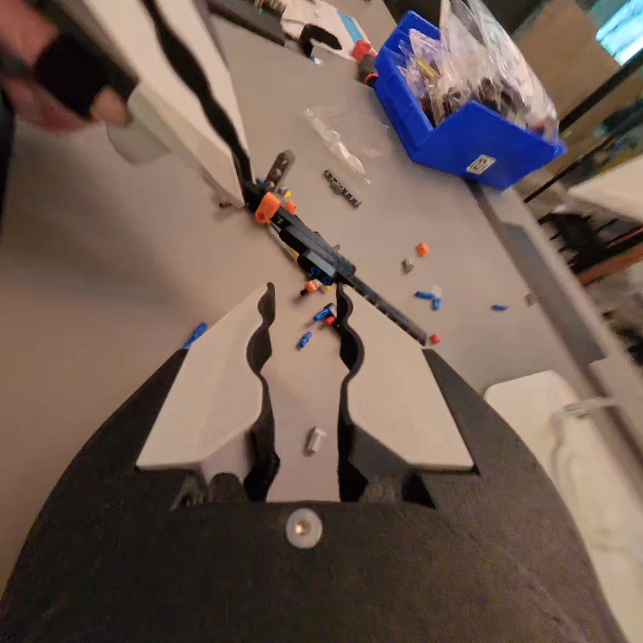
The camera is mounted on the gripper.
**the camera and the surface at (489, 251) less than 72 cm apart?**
yes

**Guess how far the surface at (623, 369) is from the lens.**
approx. 49.2 cm

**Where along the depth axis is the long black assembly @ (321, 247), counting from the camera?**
approx. 16.0 cm

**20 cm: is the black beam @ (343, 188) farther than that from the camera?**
yes

